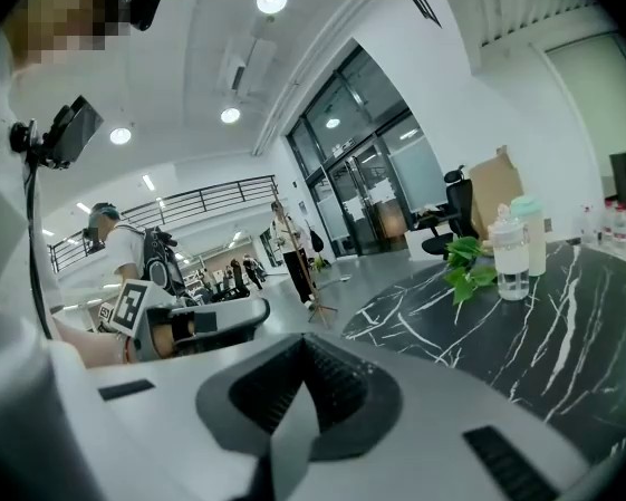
What distance separates point (372, 195) from the camera in cm? Round it.
Answer:
372 cm
Tell me the distance from the viewpoint to point (201, 145). Give it in cm. Round it.
Answer:
404 cm
depth from camera for point (345, 317)
Give it in cm. Round it.
Answer:
197 cm
